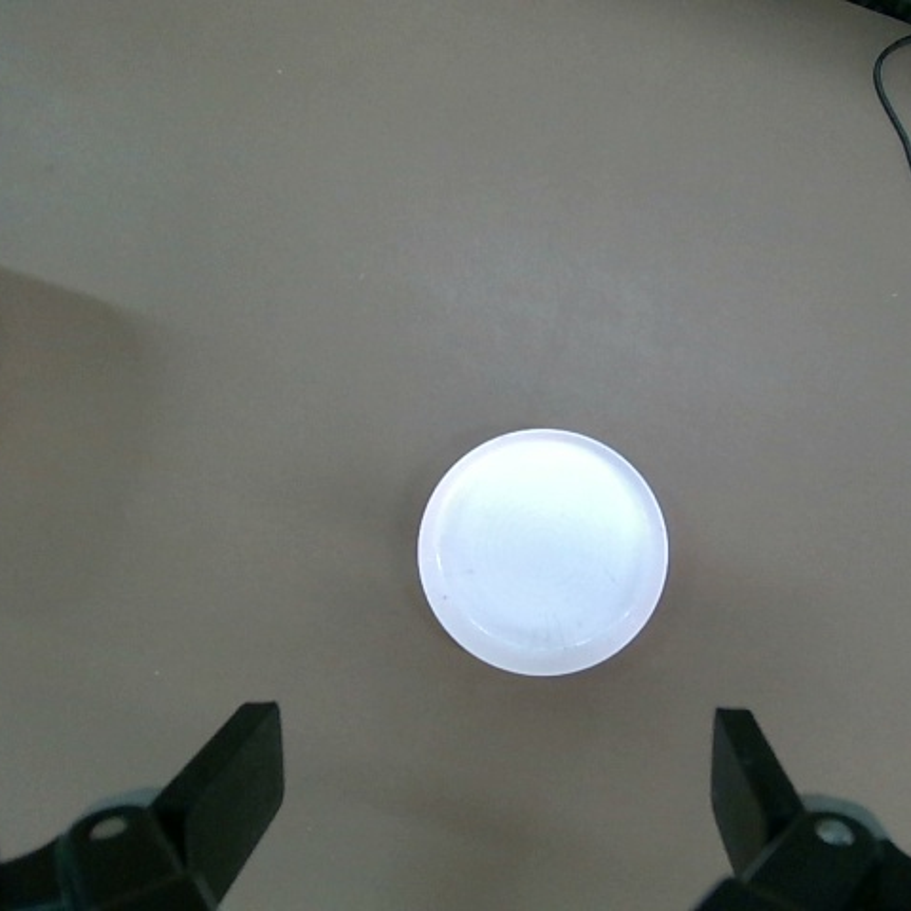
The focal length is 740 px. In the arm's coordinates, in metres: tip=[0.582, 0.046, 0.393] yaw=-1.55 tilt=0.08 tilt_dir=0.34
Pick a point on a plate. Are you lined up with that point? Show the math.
Plate: at (541, 539)
Where the gripper would land: (547, 514)
Error right in the image ~ -0.004 m
Error up in the image ~ -0.020 m
Image right, in the arm's axes = (cos(yaw), sin(yaw)) = (cos(-1.55), sin(-1.55)) = (0.021, -1.000)
Image up, in the arm's axes = (-sin(yaw), cos(yaw)) = (1.000, 0.021)
Move = error right * image right + error up * image up = -0.004 * (0.021, -1.000) + (-0.020) * (1.000, 0.021) = (-0.020, 0.004) m
New position = tip + move = (0.582, 0.046) + (-0.020, 0.004) = (0.562, 0.050) m
Distance to move = sqrt((-0.020)**2 + 0.004**2) = 0.02040 m
Lined up (within 0.02 m)? 0.02040 >= 0.02, so no
